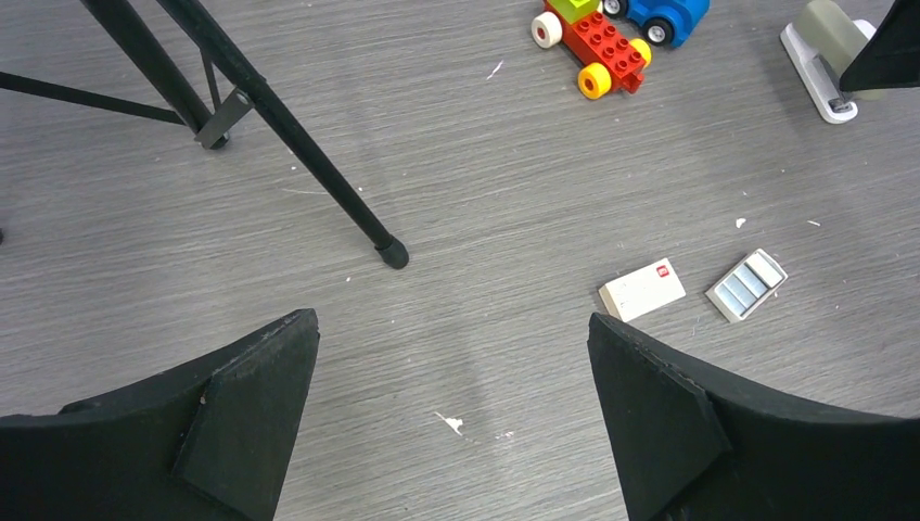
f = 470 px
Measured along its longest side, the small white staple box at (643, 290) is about 6 cm.
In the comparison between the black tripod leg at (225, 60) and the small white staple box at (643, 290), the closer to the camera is the black tripod leg.
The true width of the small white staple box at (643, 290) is 3 cm.
